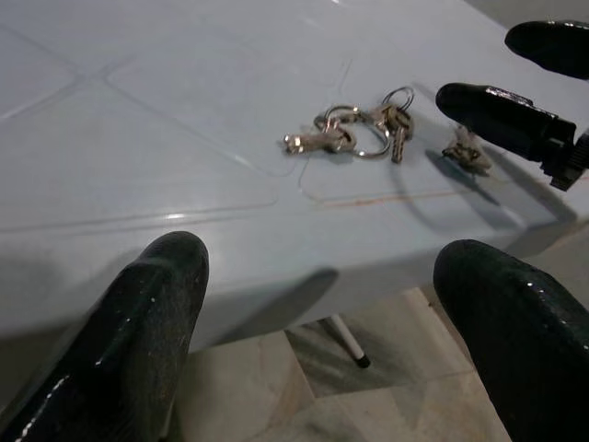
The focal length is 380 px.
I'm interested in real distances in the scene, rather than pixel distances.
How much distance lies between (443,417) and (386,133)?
92.1 cm

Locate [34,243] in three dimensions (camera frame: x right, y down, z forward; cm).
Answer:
(-7.9, 0.7, 11.1)

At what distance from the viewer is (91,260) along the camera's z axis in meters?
0.113

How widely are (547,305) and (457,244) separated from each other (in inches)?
1.35

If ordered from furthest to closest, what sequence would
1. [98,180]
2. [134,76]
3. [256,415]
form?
[256,415] → [134,76] → [98,180]

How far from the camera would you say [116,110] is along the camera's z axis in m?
0.169

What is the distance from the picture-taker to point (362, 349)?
0.961m

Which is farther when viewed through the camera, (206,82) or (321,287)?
(206,82)

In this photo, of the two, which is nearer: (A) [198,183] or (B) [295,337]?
(A) [198,183]

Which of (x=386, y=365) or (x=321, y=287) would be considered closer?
(x=321, y=287)

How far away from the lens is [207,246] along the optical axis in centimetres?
13.0

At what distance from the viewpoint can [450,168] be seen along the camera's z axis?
22.2 cm

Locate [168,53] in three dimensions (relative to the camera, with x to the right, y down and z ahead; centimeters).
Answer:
(-7.7, -9.8, 22.1)

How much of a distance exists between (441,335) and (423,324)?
0.057 meters

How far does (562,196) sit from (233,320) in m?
0.227

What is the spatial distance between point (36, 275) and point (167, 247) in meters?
0.045

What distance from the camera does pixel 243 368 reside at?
854 millimetres

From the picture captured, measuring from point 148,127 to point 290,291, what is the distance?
3.84 inches

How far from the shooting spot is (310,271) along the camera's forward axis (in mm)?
137

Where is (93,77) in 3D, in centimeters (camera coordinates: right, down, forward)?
(-10.0, -6.9, 18.1)

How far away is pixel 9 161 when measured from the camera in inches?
5.12

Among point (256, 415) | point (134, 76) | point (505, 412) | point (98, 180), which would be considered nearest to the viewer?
point (505, 412)

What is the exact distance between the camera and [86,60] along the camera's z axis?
7.52 inches
